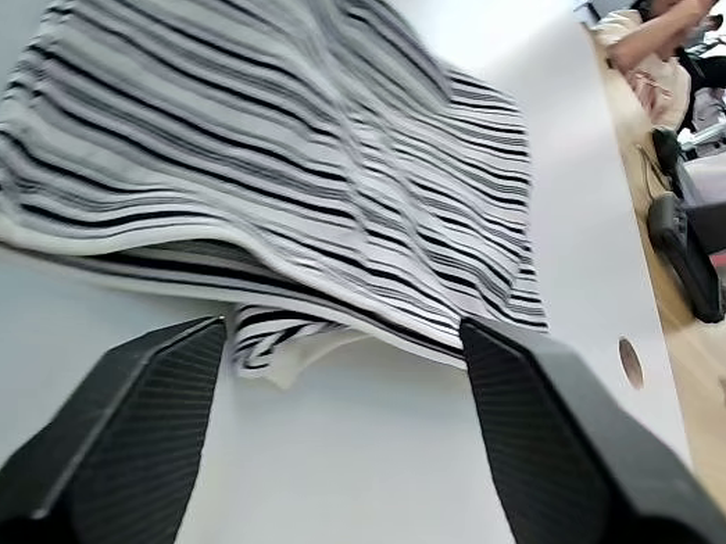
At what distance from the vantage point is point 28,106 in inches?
4.90

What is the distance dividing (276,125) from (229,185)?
3.8 centimetres

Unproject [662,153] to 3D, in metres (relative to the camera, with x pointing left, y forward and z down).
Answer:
(-0.538, 0.793, -0.211)

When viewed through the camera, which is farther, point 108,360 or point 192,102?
point 192,102

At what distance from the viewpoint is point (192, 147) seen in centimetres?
14.9

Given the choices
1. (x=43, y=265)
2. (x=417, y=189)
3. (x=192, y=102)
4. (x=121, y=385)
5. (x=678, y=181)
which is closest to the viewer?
(x=121, y=385)

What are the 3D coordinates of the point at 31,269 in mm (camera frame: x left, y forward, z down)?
(90, 112, -1)

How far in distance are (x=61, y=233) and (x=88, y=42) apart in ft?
0.23

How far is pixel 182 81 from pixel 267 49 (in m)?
0.04

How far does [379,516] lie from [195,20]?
7.90 inches

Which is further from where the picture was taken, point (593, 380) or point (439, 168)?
point (439, 168)

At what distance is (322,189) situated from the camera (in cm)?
17.7

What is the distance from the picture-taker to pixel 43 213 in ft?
0.38

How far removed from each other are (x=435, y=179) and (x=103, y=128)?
0.548 ft

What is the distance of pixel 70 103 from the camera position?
5.17 inches

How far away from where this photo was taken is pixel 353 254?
17.1 cm

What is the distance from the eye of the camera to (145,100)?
14.5 cm

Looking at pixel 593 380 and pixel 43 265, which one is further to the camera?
pixel 43 265

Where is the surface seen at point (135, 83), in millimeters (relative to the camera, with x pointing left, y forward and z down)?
(77, 145, -63)

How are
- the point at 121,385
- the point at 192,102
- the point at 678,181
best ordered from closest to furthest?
the point at 121,385
the point at 192,102
the point at 678,181

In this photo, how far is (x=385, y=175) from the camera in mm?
216

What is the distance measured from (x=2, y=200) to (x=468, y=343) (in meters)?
0.13

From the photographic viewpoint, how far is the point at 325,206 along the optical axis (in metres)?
0.17
